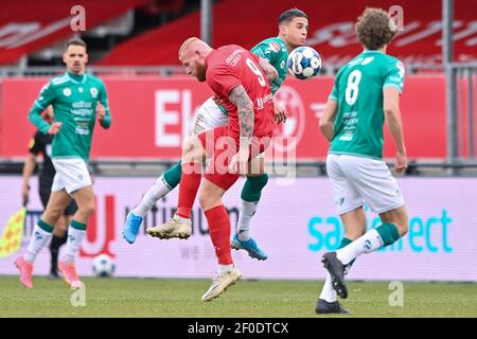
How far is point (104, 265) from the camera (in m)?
16.500
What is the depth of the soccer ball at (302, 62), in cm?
1189.8
